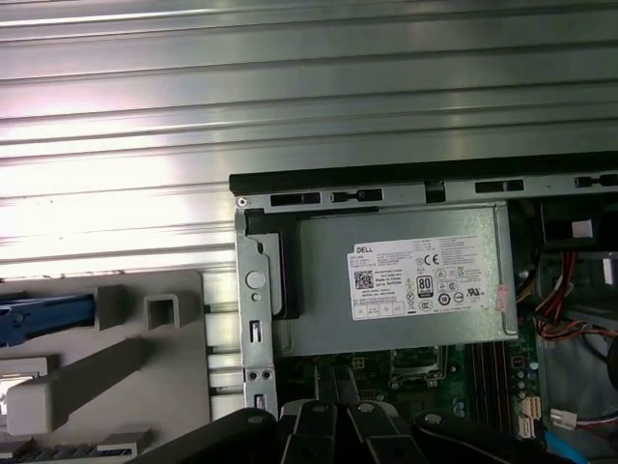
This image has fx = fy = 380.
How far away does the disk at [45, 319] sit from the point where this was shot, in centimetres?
27.0 centimetres

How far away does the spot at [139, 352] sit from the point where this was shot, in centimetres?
36.3 centimetres

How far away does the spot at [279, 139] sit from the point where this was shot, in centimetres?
38.1 centimetres

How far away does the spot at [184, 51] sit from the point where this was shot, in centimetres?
38.4 centimetres

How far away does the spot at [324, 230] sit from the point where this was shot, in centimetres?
21.5 centimetres

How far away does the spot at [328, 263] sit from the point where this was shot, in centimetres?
21.5 centimetres

